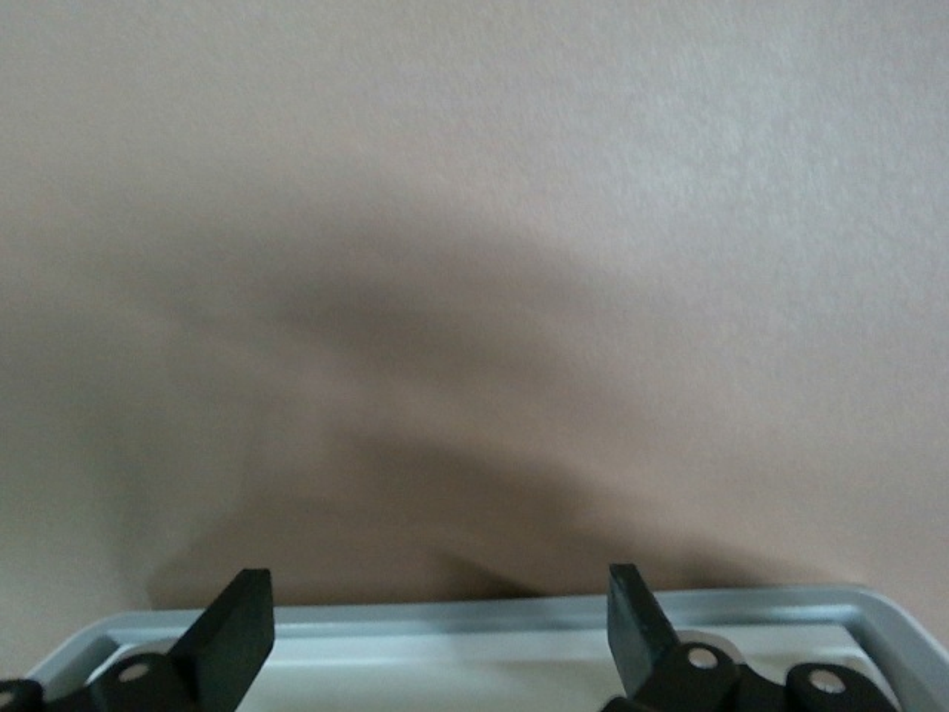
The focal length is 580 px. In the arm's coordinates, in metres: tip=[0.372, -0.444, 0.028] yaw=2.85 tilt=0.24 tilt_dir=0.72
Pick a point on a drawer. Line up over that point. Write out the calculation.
Drawer: at (488, 632)
Spot straight below the gripper: (462, 513)
Error right in the image: about 0.010 m
Error up in the image: about -0.034 m
Image right, in the arm's axes = (cos(yaw), sin(yaw)) = (cos(2.85), sin(2.85)) = (-0.958, 0.287)
Image up, in the arm's axes = (-sin(yaw), cos(yaw)) = (-0.287, -0.958)
Move = error right * image right + error up * image up = 0.010 * (-0.958, 0.287) + (-0.034) * (-0.287, -0.958) = (0.000, 0.035) m
Goal = tip + move = (0.372, -0.444) + (0.000, 0.035) = (0.372, -0.409) m
Length of the move = sqrt(0.000^2 + 0.035^2) = 0.035 m
Already lined up (within 0.02 m)? 0.035 >= 0.02, so no
